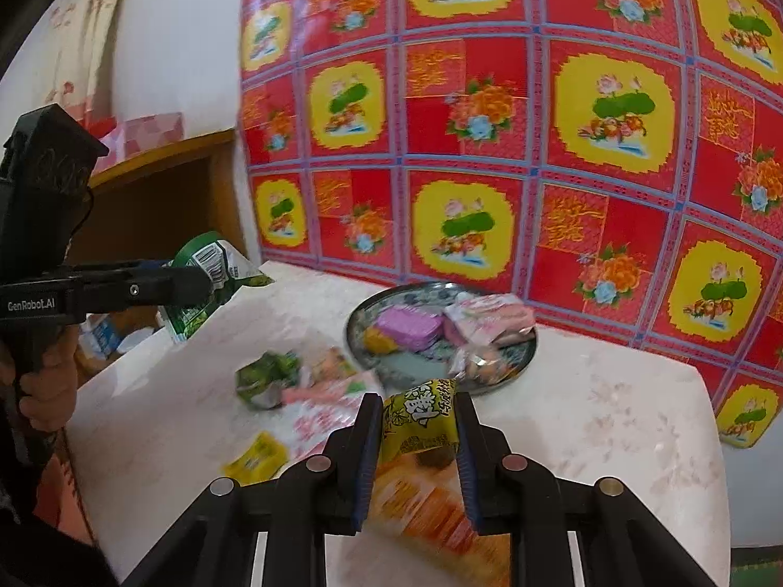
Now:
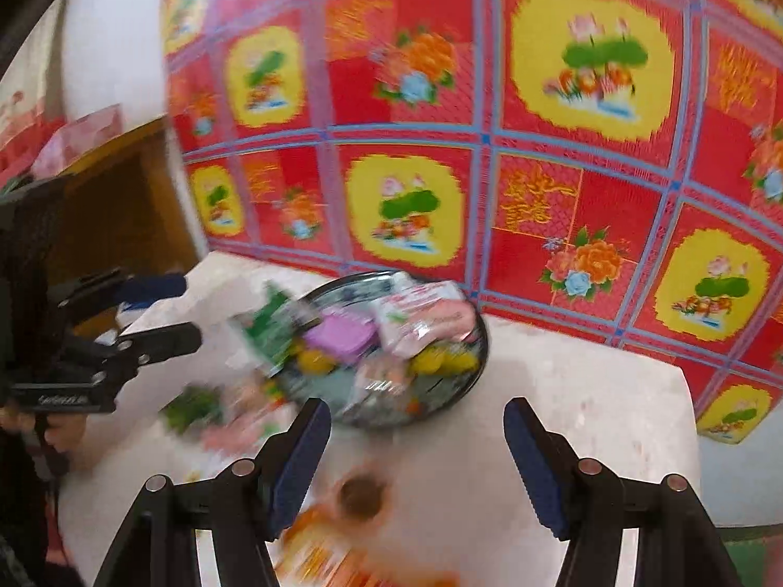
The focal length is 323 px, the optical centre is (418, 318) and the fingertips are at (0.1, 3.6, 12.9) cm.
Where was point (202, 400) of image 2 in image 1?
[282, 365]
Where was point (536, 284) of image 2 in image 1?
[571, 294]
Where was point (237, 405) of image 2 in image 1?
[316, 373]
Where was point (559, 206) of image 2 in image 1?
[590, 226]
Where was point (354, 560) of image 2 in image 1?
[438, 496]
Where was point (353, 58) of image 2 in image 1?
[429, 99]
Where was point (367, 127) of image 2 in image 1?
[438, 157]
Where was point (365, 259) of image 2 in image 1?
[422, 272]
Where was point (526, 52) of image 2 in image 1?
[566, 104]
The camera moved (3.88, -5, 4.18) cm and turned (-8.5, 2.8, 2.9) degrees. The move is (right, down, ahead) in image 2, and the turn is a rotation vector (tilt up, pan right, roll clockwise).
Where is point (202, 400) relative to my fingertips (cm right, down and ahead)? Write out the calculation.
Same point in image 1: (282, 365)
Lens distortion: too large to triangulate
Depth ≈ 18.5 cm
Right of the camera ≈ -15.3 cm
Down from the camera ≈ 5.8 cm
From the fingertips = (right, down, depth) − fingertips = (-15.3, 5.8, 18.5) − (0.1, 3.6, 12.9) = (-15.4, 2.2, 5.6) cm
If I closed now, would that point be between the fingertips? no
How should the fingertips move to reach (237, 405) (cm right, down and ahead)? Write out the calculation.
Same point in image 1: (316, 373)
Lens distortion: too large to triangulate
Depth ≈ 19.7 cm
Right of the camera ≈ -12.9 cm
Down from the camera ≈ 6.2 cm
From the fingertips = (right, down, depth) − fingertips = (-12.9, 6.2, 19.7) − (0.1, 3.6, 12.9) = (-13.0, 2.6, 6.8) cm
If I closed now, would that point be between the fingertips? no
